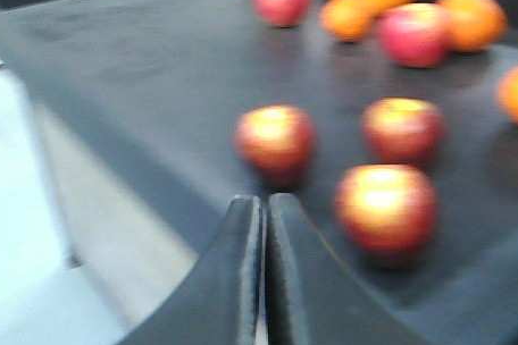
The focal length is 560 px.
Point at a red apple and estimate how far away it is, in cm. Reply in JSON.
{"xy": [415, 28], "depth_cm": 79.2}
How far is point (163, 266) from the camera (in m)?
0.855
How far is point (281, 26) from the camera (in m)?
1.037
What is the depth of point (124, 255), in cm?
101.4
